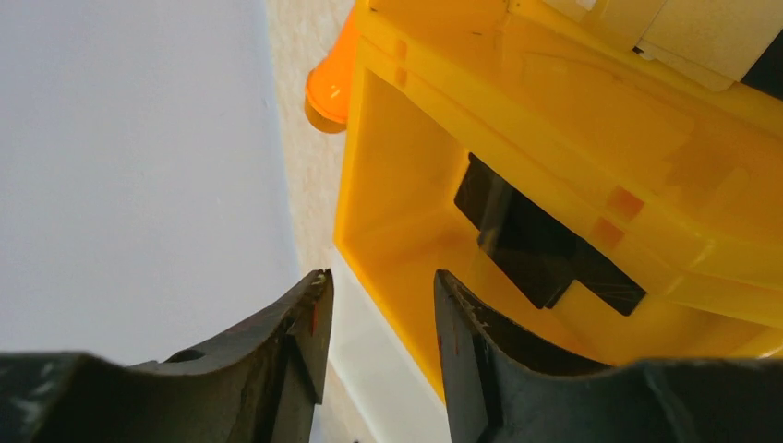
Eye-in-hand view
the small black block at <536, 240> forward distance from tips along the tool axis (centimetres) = 4.3
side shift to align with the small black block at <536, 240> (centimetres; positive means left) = -7.7
